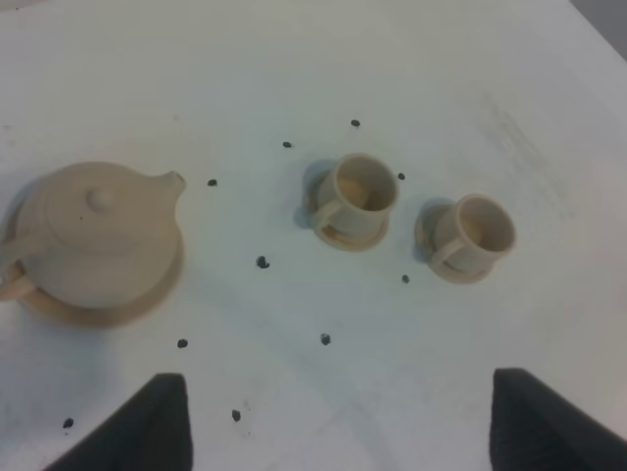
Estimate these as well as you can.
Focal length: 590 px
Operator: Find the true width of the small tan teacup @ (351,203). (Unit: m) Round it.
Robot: Around 0.08 meters.
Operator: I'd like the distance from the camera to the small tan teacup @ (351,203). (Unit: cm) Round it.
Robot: Around 44 centimeters.
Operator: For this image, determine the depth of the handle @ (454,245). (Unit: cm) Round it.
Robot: Around 47 centimeters.
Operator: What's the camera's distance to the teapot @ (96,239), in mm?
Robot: Around 339 millimeters.
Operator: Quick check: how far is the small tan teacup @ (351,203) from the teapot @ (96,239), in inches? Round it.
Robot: Around 7 inches.
